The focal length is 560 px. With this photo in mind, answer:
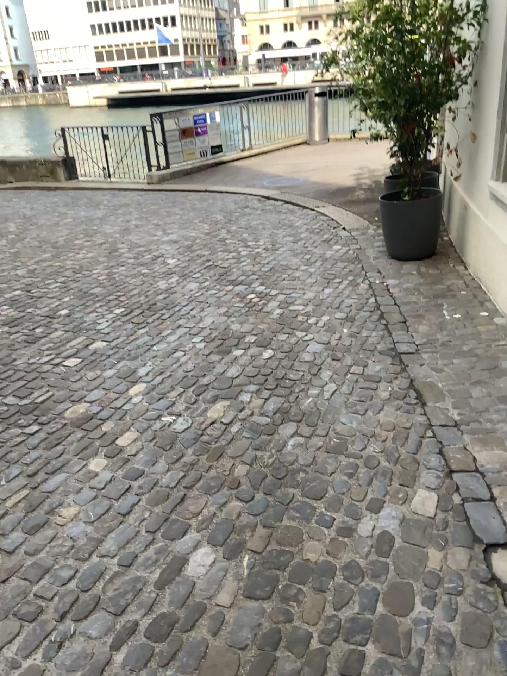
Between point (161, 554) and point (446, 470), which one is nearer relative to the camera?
point (161, 554)

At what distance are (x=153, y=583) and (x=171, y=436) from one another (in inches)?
35.4

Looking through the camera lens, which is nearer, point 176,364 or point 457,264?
point 176,364

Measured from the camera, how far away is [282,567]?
6.31 ft

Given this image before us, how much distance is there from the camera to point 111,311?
440 centimetres

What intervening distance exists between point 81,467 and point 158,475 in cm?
37

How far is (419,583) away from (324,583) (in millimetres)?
308

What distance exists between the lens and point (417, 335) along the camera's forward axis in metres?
3.63

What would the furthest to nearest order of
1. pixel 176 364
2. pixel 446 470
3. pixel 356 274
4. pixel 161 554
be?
pixel 356 274 → pixel 176 364 → pixel 446 470 → pixel 161 554

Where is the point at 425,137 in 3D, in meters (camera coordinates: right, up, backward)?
(1.42, 1.59, -4.61)

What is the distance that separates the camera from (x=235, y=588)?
6.08 feet

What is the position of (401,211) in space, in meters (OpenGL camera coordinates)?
(1.28, 1.03, -4.82)

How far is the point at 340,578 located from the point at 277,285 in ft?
10.1

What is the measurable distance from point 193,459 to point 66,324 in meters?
2.13

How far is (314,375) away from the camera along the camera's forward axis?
3.21 m

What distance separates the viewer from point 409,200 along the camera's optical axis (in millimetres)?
4820

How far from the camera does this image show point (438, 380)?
306cm

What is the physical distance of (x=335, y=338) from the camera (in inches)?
145

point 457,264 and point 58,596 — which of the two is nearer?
point 58,596

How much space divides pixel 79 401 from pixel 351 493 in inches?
63.1

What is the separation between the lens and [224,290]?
4656 millimetres

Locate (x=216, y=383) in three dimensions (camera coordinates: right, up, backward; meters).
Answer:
(-0.20, -0.30, -3.18)

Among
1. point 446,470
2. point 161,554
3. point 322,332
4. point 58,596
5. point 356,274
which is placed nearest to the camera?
point 58,596
